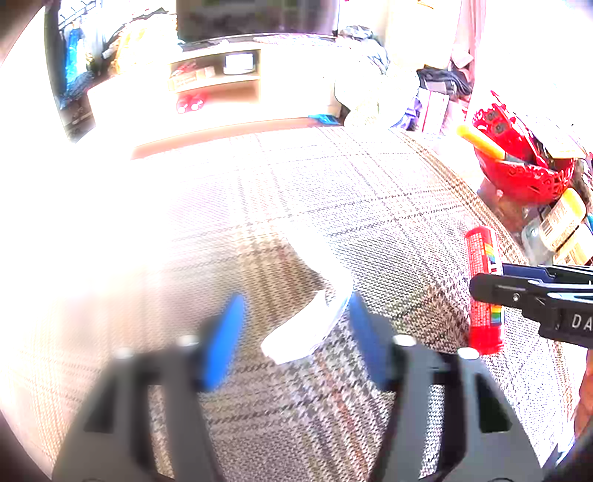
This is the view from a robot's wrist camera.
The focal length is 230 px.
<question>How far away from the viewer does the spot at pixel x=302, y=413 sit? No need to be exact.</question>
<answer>approx. 10cm</answer>
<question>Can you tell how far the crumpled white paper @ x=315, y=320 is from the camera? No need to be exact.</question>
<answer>approx. 11cm</answer>
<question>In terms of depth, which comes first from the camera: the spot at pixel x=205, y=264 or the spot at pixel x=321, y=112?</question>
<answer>the spot at pixel x=205, y=264</answer>
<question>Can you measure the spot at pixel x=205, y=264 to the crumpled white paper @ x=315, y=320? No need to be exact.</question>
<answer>approx. 9cm</answer>
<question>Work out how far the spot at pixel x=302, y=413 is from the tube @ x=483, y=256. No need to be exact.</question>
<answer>approx. 15cm</answer>
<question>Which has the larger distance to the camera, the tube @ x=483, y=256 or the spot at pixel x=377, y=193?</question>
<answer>the spot at pixel x=377, y=193</answer>
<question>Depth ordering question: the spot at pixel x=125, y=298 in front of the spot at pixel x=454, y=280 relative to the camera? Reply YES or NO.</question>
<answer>YES</answer>
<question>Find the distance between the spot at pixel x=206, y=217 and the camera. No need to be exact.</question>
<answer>approx. 18cm</answer>
